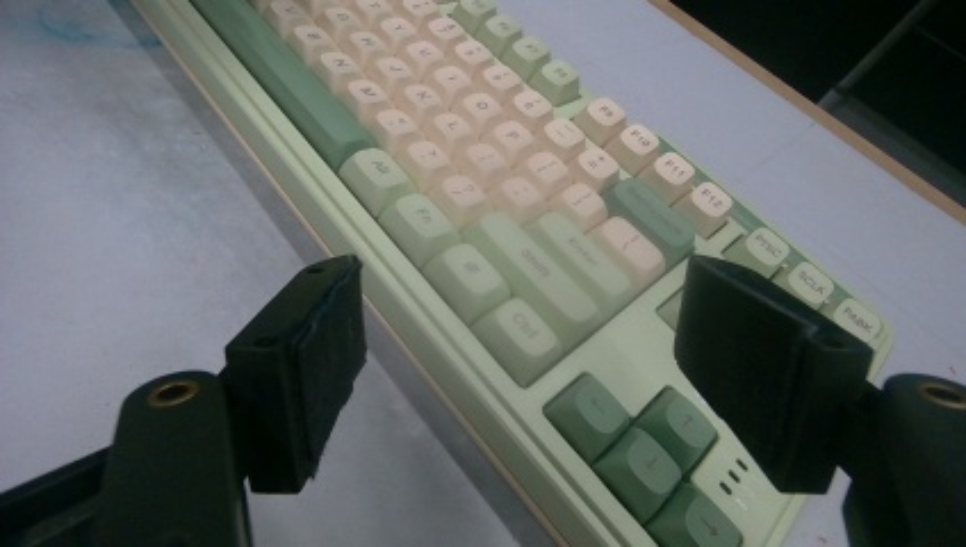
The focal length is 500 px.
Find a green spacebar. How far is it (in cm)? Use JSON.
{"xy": [326, 124], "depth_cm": 16.8}
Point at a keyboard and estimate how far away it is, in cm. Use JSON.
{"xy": [520, 210], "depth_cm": 16.9}
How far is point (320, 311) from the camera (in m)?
0.08
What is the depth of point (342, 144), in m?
0.17
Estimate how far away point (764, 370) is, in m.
0.08
